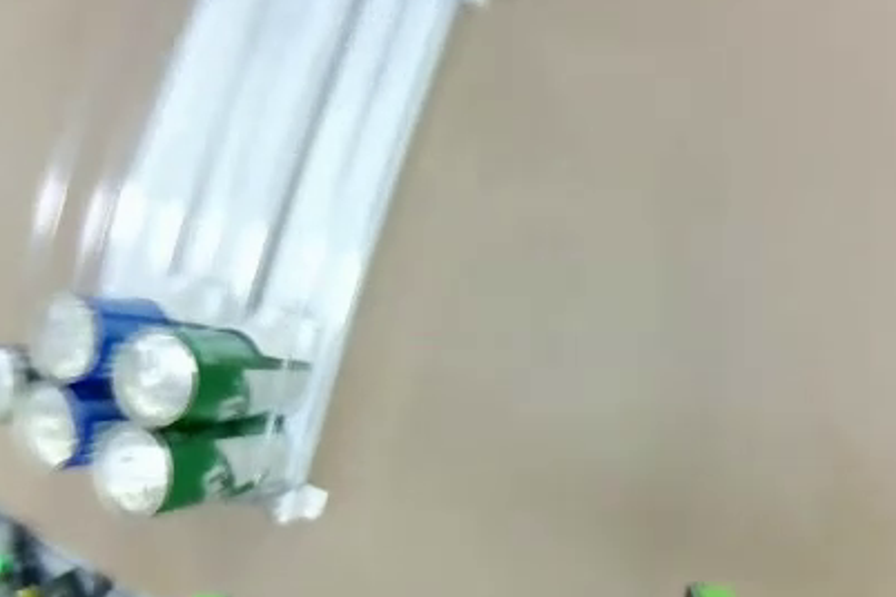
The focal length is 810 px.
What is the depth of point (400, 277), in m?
0.513
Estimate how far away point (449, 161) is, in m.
0.507
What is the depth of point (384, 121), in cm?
51.4
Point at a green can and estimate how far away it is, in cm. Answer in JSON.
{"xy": [188, 375], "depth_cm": 39.3}
